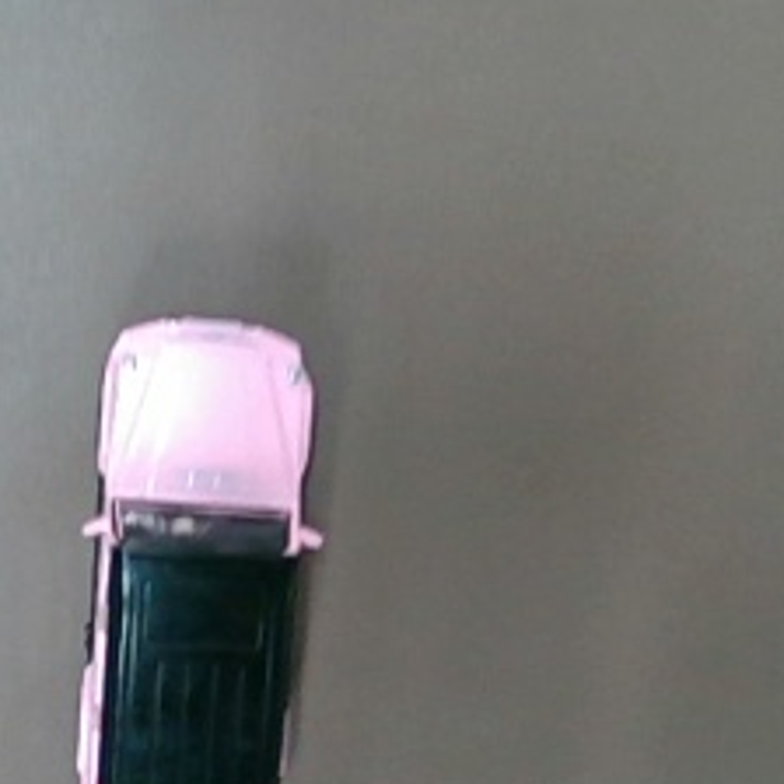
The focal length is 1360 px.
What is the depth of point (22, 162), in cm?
33.6
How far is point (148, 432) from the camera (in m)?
0.321
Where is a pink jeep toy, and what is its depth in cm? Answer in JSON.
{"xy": [201, 530], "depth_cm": 31.4}
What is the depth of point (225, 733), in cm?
31.4
